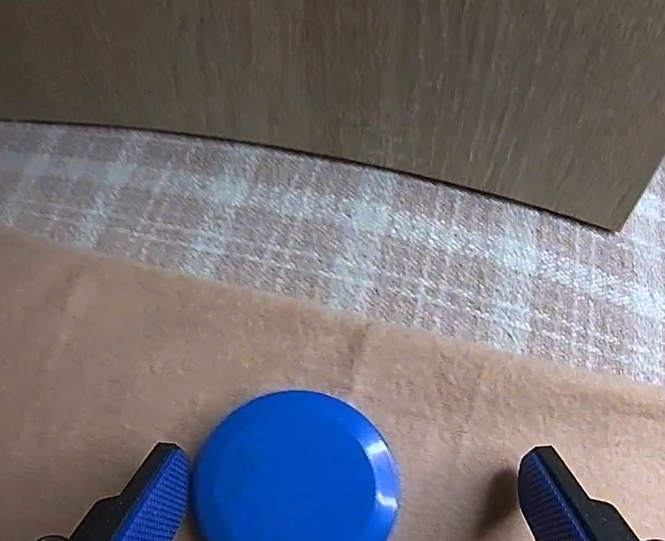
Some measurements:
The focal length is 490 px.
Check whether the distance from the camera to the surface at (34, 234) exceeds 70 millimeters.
Yep.
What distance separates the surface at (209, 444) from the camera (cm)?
About 11.2 centimeters.
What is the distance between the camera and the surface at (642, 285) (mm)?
About 139 millimeters.
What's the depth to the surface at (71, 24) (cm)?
About 13.9 centimeters.
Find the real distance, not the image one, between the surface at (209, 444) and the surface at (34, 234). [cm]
About 11.2 centimeters.
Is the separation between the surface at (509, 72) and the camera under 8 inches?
Yep.
